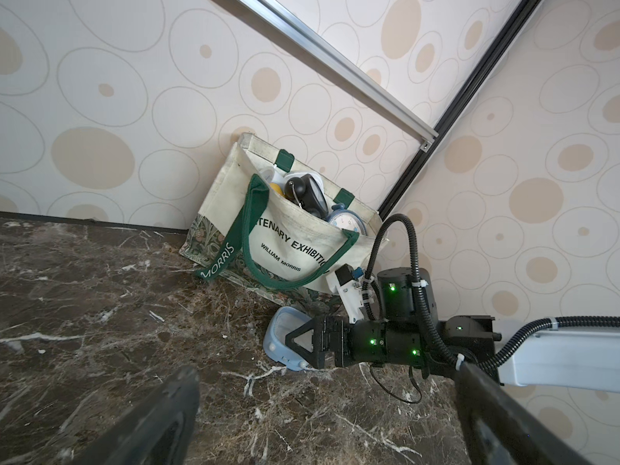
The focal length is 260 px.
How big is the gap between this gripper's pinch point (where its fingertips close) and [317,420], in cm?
37.6

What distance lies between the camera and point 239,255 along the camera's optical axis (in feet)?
1.569

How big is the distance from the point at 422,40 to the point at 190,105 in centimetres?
52.8

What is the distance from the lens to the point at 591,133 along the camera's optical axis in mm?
533

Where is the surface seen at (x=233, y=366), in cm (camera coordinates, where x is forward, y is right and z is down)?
(40.4, -11.4, 19.1)

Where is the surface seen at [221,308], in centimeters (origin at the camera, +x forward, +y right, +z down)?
(47.0, -15.5, 12.6)

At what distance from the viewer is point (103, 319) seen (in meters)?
0.371

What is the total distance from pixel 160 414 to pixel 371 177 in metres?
0.793

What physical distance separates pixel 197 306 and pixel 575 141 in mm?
860

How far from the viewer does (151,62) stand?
0.412 meters

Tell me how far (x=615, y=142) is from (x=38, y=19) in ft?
3.256

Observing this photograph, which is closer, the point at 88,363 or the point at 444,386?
the point at 88,363

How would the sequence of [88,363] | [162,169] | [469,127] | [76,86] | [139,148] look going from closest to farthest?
[88,363], [76,86], [139,148], [162,169], [469,127]

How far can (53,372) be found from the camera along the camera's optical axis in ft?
1.000

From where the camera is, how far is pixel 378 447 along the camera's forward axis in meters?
0.411

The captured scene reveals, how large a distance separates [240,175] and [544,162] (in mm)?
704

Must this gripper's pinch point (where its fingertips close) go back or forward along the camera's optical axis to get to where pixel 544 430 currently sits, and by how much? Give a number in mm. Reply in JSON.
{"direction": "back", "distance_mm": 34}

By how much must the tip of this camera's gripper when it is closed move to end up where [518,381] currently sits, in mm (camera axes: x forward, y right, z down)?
(173, 221, 101)

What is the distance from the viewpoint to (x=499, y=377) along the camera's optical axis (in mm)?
275

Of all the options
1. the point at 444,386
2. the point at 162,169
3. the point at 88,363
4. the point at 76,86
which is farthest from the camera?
the point at 444,386

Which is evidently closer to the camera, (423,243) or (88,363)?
(88,363)

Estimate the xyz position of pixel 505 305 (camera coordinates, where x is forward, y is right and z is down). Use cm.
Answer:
(63.0, 50.1, 17.4)

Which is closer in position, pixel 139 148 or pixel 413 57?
pixel 139 148

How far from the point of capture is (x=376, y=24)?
1.706ft

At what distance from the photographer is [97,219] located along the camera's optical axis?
51.3 cm

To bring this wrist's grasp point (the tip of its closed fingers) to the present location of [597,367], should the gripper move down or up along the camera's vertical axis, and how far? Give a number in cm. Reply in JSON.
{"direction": "down", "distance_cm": 7.4}

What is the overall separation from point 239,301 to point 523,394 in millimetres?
693
